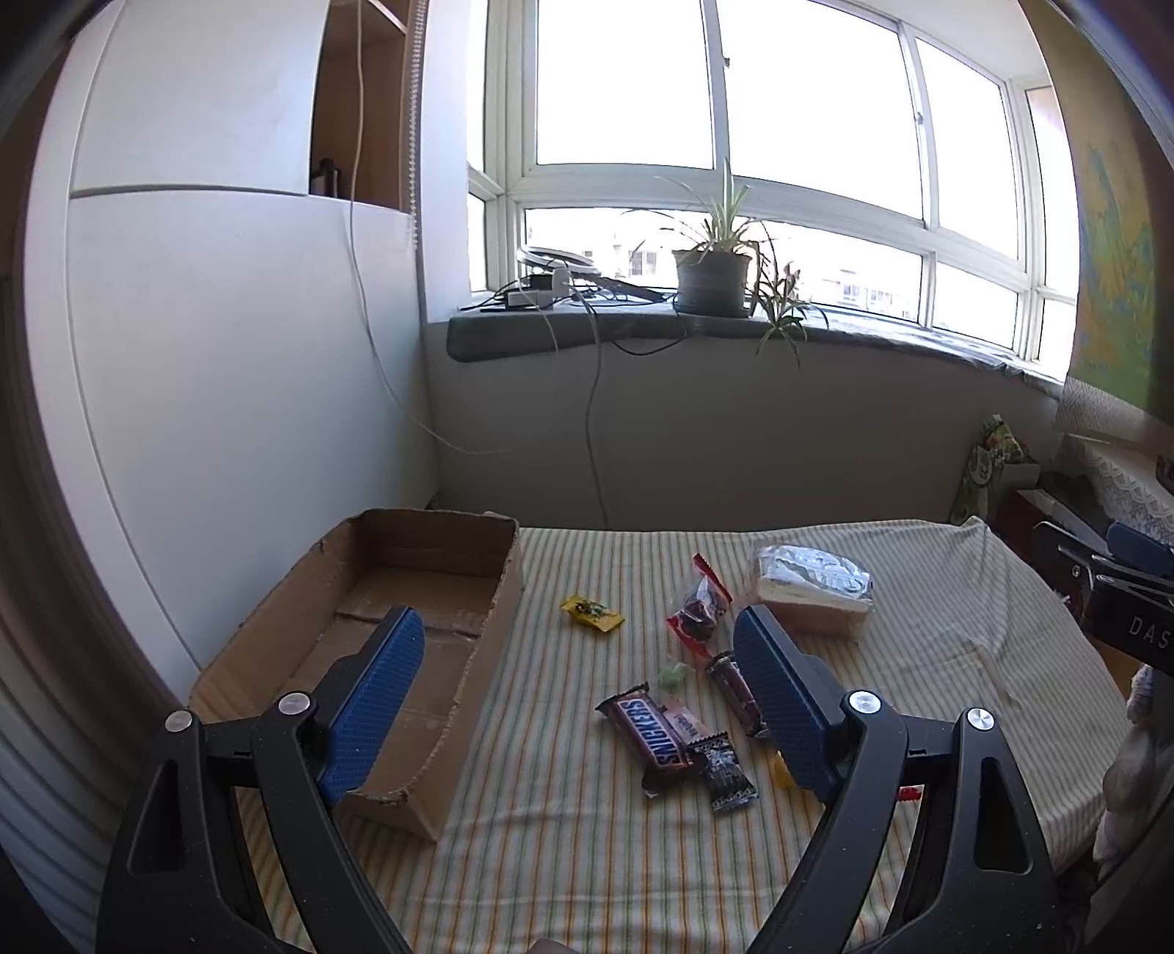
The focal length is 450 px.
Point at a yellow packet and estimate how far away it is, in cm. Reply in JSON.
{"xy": [591, 611], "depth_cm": 35.2}
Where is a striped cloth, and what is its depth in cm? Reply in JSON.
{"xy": [573, 830], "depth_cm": 19.4}
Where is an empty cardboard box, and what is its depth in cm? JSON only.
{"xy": [412, 588], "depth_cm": 38.1}
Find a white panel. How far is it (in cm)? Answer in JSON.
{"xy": [221, 404], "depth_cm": 29.5}
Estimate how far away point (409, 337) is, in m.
0.683
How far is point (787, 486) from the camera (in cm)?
81.0
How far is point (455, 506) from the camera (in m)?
0.874
